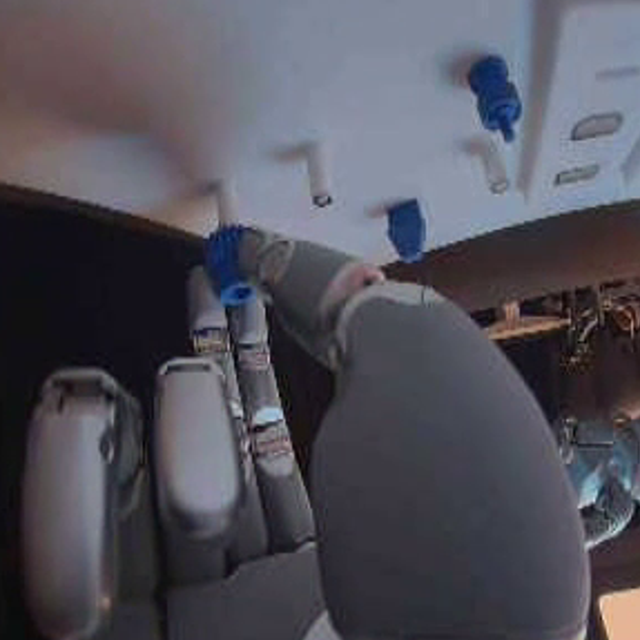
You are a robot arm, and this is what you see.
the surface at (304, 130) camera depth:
10.0 centimeters
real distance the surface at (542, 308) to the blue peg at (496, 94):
157.0 centimeters
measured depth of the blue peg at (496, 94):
7.5 centimeters
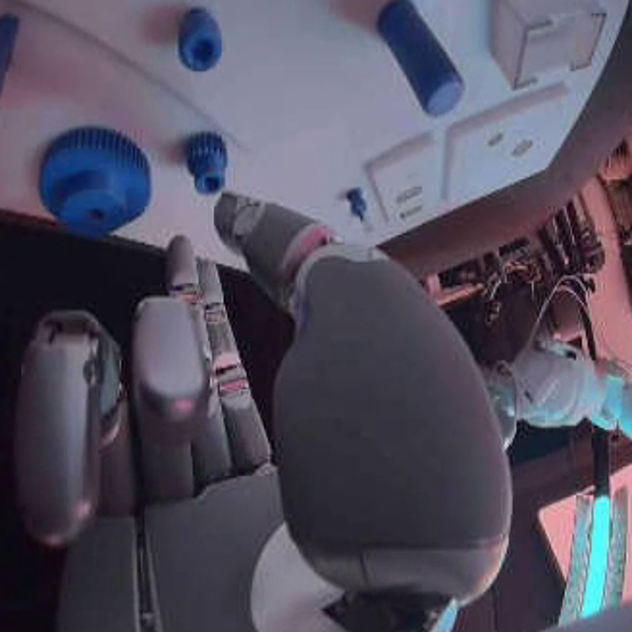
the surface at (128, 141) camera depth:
9.0 centimeters
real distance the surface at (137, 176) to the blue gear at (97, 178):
2.1 centimeters
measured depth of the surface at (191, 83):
7.3 centimeters
